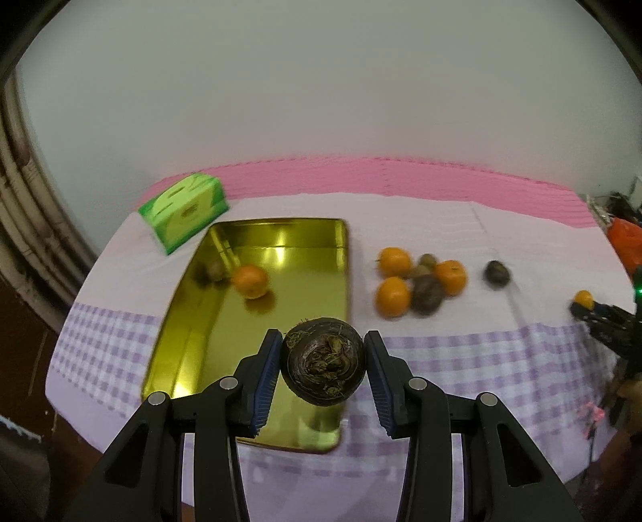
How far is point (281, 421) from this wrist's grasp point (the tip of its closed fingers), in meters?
0.118

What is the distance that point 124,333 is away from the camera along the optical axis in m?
0.243

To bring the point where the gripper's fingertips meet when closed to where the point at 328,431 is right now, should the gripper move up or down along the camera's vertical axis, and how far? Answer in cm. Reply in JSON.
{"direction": "down", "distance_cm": 10.1}

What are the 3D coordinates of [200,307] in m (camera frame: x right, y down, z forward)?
(-0.143, 0.043, 0.265)

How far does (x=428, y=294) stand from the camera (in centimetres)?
23.2

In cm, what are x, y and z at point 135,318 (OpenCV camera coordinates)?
(-24.9, 6.3, 25.7)

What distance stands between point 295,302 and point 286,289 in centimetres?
2.0

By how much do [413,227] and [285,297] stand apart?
8.00 inches

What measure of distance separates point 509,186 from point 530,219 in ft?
0.362

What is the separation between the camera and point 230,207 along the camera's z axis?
0.395 meters

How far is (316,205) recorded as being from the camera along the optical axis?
1.238 ft

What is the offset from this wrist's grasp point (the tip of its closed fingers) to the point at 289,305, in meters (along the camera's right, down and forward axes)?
(-0.034, 0.002, 0.134)

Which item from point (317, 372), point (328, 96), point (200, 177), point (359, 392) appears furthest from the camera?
point (328, 96)

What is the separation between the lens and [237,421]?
0.060 m

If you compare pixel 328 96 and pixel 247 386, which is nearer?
pixel 247 386

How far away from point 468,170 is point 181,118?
65.2 centimetres

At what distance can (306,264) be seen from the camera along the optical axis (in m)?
0.299

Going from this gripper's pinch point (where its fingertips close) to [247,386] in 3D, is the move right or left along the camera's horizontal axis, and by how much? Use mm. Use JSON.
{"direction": "left", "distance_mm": 24}

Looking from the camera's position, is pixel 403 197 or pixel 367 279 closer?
pixel 367 279

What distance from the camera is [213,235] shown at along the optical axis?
293 millimetres

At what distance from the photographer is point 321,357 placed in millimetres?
97

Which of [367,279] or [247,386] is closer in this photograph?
[247,386]

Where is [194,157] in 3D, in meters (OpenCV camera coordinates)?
(-0.308, -0.275, 0.496)

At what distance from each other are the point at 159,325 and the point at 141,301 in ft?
0.205

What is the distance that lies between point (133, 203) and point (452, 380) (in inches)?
34.98

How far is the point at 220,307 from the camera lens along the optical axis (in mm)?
266

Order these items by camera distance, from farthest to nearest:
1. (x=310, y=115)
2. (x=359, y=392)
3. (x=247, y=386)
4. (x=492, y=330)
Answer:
(x=310, y=115) → (x=492, y=330) → (x=359, y=392) → (x=247, y=386)
